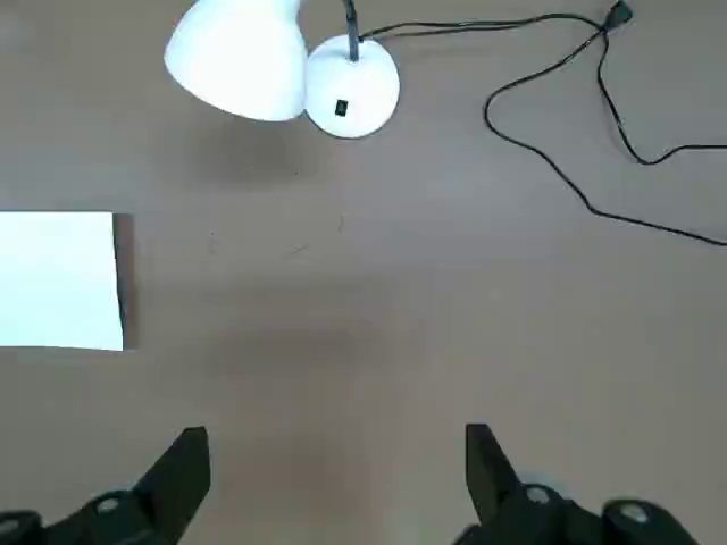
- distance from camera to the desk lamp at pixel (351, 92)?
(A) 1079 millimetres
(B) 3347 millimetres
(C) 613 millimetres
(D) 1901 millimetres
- (C) 613 millimetres
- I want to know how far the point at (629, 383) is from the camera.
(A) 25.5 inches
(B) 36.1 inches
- (A) 25.5 inches
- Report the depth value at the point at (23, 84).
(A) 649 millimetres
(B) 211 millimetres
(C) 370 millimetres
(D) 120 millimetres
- (A) 649 millimetres
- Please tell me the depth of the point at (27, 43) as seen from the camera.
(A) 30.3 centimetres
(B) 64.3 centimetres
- (B) 64.3 centimetres
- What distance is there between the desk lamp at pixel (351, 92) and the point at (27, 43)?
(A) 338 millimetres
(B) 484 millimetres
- (B) 484 millimetres
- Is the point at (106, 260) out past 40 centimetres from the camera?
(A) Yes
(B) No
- (A) Yes
